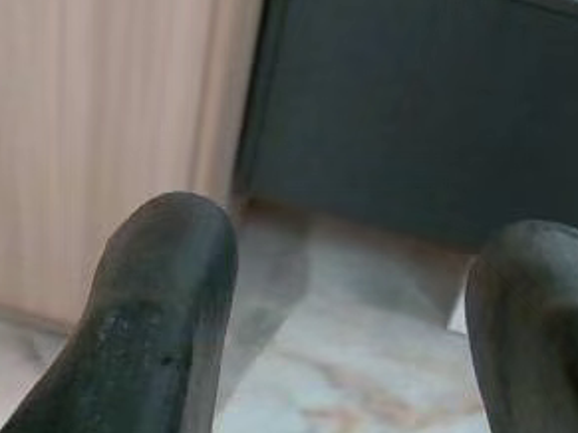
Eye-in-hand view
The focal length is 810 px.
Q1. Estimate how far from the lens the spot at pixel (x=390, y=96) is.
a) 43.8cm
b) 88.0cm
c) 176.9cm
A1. b) 88.0cm

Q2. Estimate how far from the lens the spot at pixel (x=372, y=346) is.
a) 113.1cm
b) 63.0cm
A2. a) 113.1cm

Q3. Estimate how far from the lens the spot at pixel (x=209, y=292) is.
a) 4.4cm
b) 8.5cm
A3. b) 8.5cm

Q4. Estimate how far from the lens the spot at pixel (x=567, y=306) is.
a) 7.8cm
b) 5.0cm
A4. a) 7.8cm

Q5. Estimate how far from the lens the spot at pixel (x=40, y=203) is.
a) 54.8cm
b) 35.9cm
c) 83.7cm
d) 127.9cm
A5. c) 83.7cm

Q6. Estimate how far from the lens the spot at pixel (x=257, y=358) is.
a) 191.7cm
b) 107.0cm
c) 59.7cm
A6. b) 107.0cm

